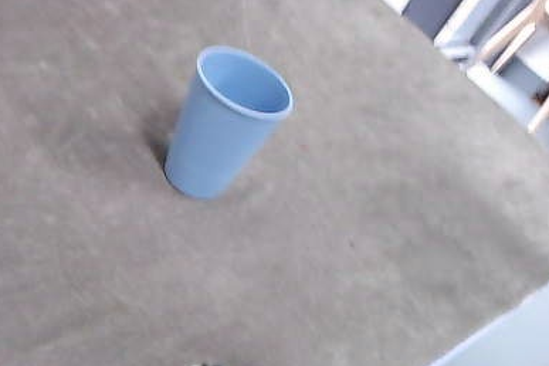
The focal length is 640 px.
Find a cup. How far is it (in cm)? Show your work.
Position in the image: (216, 136)
Edges: (207, 198), (253, 56)
Size in pixels = sqrt((253 - 207)^2 + (198 - 56)^2) = 149 px
True size: about 12.4 cm
Depth = focal length * true size / size in pixels = 640 * 12.4 / 149 = 53.3 cm
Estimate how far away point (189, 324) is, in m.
0.47
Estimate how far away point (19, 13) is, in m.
0.64
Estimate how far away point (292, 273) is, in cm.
54.7
